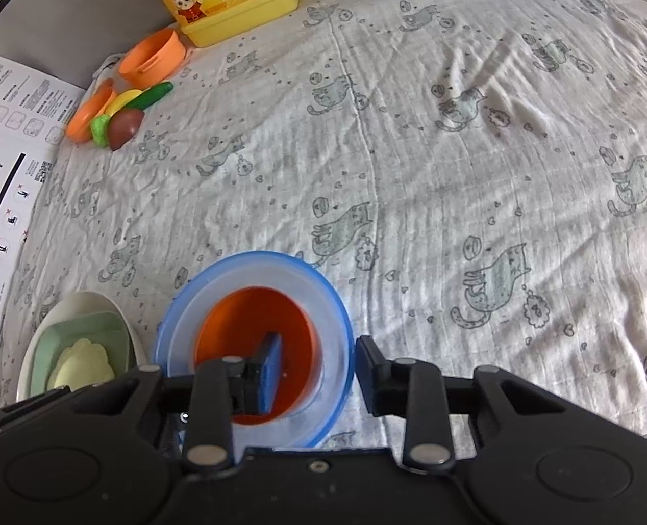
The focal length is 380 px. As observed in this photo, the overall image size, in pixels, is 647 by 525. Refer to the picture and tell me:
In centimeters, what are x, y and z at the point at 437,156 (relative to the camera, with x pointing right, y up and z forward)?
(7.4, 6.8, 23.2)

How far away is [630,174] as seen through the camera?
17.5cm

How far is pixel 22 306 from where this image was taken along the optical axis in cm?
33.9

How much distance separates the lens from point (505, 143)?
0.217m

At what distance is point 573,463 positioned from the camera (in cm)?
4.7

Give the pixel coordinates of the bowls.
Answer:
(252, 339)

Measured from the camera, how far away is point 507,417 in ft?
0.212

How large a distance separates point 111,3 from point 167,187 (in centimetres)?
45.2

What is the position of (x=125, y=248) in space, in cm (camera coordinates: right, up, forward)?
(-17.3, 1.1, 29.9)

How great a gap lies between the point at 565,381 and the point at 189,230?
0.268m

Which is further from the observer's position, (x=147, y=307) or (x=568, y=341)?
(x=147, y=307)

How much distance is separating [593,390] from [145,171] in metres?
0.386

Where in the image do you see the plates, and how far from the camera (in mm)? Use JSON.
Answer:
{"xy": [83, 355], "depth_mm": 251}

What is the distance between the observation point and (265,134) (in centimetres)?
29.4

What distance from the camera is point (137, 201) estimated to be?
313mm

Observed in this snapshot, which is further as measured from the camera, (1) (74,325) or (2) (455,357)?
(1) (74,325)

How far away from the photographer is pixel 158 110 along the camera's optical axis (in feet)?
1.226

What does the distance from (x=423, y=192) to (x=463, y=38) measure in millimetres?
167

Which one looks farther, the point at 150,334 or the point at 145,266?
the point at 145,266
